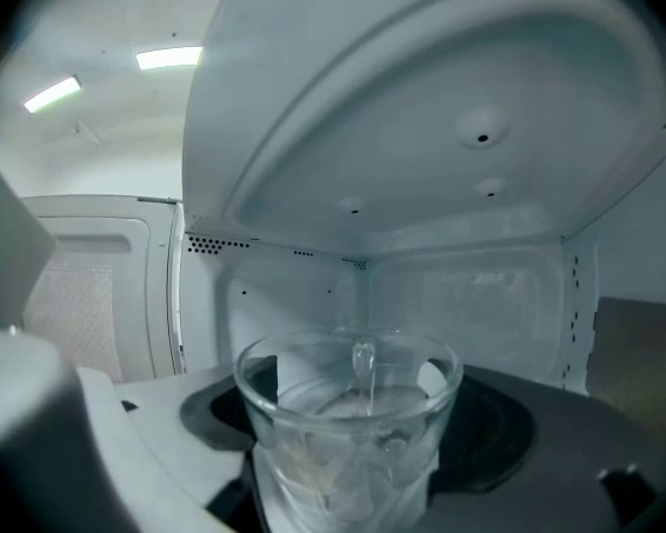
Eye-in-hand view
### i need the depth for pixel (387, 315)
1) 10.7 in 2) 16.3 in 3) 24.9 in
1)

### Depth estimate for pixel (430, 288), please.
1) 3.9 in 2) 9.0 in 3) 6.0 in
2)

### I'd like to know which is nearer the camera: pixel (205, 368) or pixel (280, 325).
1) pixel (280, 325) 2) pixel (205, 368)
2)

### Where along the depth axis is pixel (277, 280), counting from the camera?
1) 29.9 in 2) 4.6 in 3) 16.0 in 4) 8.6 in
4)

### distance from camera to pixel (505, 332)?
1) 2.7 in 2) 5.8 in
2)

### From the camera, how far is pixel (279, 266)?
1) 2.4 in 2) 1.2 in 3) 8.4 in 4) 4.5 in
3)

